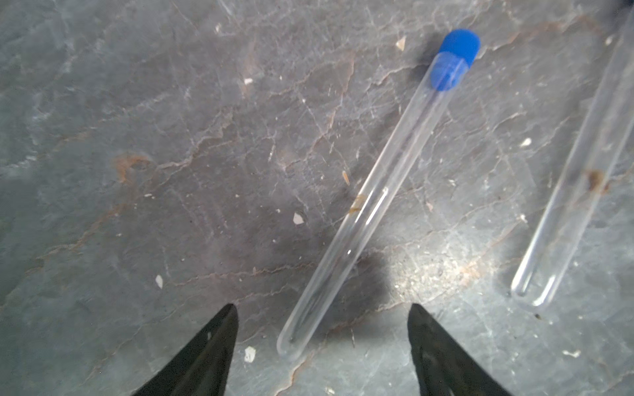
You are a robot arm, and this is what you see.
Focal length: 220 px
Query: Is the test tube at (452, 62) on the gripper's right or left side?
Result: Right for the test tube at (452, 62).
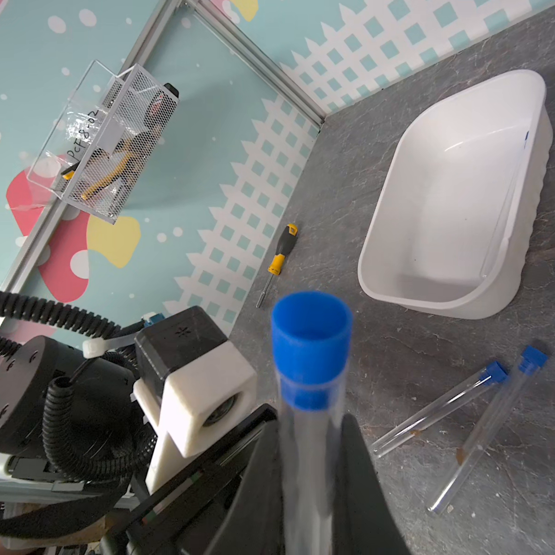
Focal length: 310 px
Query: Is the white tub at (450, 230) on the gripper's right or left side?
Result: Right for the white tub at (450, 230).
